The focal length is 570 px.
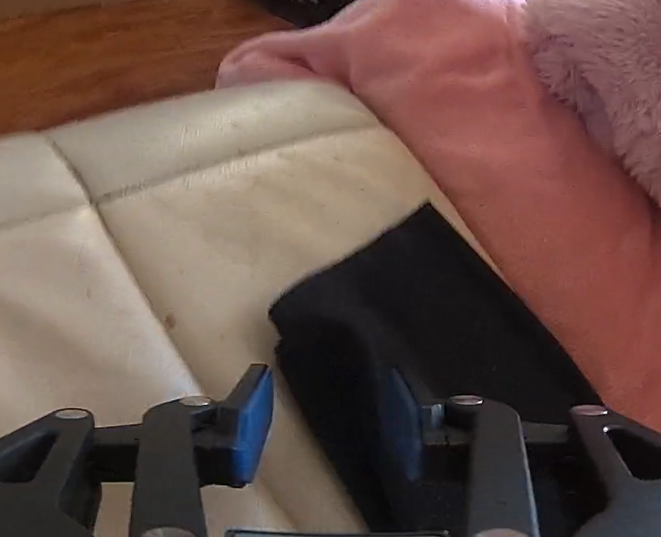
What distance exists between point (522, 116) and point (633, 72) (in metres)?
0.081

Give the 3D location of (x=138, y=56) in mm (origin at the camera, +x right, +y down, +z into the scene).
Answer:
(-309, -338, 829)

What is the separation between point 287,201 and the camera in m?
0.254

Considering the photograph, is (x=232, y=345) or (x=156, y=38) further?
(x=156, y=38)

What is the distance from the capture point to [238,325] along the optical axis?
0.196m

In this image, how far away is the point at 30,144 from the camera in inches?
7.18

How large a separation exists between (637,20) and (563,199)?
0.394 feet

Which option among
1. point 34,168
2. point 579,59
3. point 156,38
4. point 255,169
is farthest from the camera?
point 156,38

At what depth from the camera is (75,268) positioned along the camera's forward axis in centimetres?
16.6

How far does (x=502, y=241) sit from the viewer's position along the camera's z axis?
31.6cm

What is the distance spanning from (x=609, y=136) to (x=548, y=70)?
61 millimetres

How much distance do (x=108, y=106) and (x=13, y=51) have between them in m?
0.186

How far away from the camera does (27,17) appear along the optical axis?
75.6 cm

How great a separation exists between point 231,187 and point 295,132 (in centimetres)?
5.9

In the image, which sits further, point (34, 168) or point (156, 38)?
point (156, 38)

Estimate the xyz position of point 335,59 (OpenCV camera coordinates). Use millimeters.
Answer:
(3, -132, 344)

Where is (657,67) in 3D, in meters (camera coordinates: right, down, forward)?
(0.186, -0.112, 0.268)

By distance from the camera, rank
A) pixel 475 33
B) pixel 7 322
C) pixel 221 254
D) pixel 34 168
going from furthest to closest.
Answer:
1. pixel 475 33
2. pixel 221 254
3. pixel 34 168
4. pixel 7 322

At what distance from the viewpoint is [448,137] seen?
1.084 feet

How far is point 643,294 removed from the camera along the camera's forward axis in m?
0.293

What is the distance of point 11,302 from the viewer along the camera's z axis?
14.8cm

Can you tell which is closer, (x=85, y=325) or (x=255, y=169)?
(x=85, y=325)

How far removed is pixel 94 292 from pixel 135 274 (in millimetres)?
19
